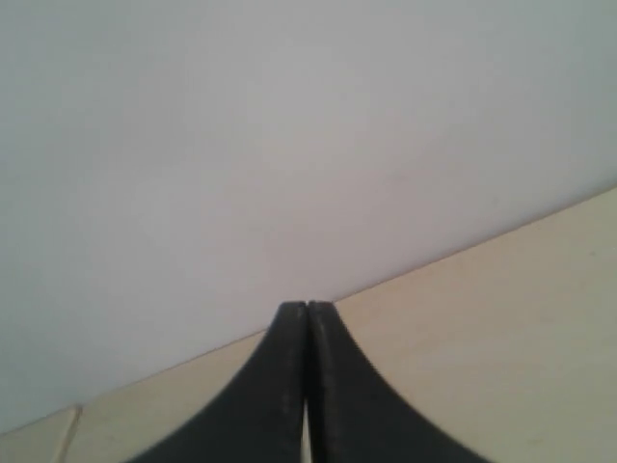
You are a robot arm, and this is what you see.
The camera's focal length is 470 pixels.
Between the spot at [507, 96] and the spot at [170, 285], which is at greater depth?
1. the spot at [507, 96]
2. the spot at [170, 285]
2
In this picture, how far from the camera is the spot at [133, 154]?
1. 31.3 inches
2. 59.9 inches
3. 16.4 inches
3
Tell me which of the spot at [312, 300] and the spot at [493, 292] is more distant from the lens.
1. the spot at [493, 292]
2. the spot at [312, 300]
2
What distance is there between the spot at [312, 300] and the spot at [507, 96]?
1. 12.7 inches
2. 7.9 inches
1
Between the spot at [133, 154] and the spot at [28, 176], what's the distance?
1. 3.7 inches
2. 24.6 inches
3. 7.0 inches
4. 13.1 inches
1
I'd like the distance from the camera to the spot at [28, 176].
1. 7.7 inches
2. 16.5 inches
2
